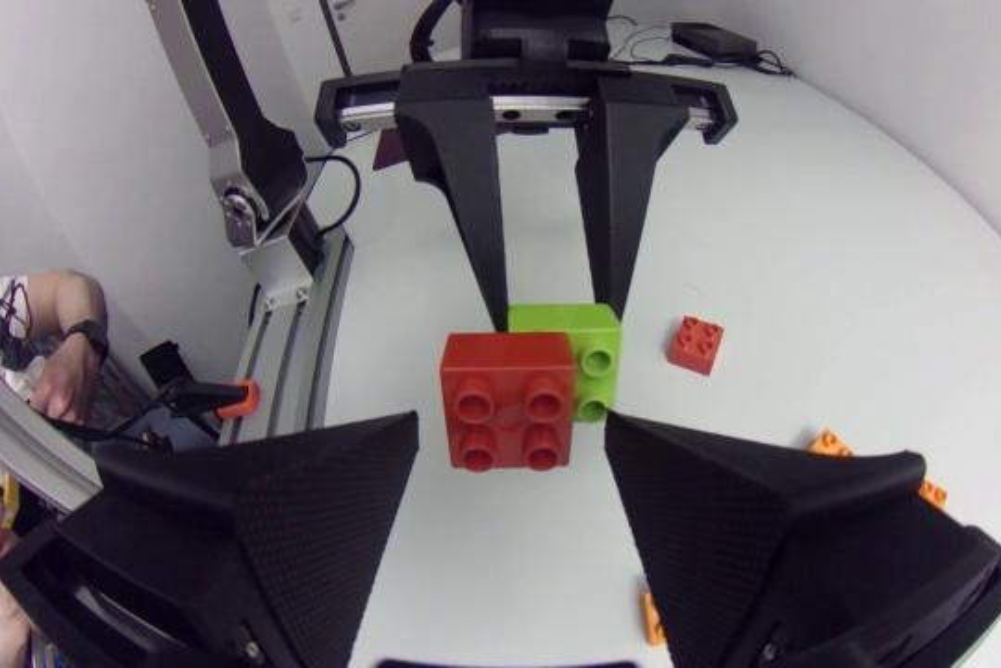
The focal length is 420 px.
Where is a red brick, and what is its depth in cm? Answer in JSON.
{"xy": [505, 401], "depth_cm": 9.8}
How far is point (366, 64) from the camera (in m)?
2.25
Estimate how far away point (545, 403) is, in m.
0.10
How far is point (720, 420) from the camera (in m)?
0.25
